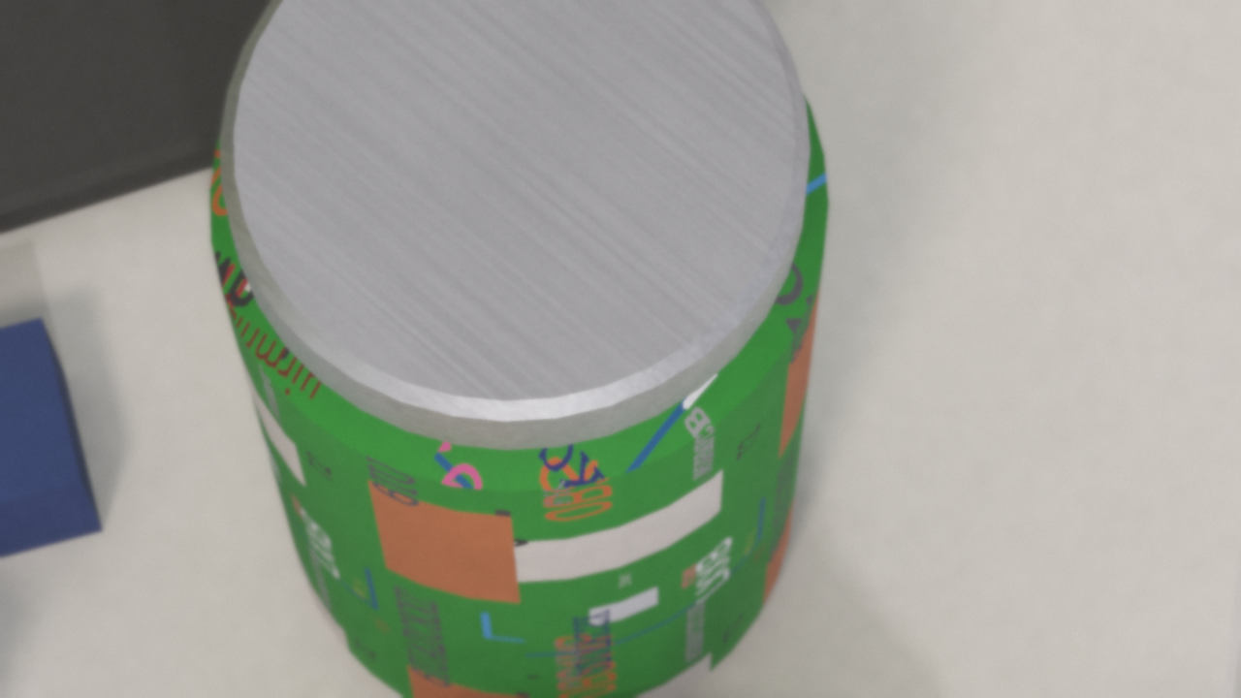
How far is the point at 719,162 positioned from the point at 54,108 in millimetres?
190

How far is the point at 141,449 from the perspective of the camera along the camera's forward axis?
62.2cm

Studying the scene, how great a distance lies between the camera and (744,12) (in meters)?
0.485

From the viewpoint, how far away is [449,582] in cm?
52.5

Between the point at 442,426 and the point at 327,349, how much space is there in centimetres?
1.8

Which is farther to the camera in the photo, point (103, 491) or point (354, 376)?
point (103, 491)

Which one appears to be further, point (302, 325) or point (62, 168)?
point (62, 168)

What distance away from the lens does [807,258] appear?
492 mm

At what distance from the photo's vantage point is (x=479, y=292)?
471mm

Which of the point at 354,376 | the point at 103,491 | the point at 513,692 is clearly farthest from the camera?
the point at 103,491

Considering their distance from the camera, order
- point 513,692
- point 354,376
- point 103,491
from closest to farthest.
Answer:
point 354,376 < point 513,692 < point 103,491

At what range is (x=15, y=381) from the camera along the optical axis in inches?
23.56

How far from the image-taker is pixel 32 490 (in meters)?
0.592

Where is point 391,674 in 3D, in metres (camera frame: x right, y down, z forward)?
(-0.037, 0.052, 0.590)

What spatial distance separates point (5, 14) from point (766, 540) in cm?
17.1

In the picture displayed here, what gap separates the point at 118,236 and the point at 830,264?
0.403 feet

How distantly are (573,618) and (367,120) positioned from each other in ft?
0.309

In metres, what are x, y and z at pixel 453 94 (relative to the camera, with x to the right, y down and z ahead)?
(-0.022, -0.033, 0.481)

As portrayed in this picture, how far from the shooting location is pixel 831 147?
0.641 meters

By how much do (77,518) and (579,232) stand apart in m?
0.164

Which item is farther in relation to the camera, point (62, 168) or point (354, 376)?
point (62, 168)

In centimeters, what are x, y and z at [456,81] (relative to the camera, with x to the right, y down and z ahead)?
(-2.1, -3.5, 48.1)

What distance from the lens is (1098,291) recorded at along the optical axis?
63.1cm
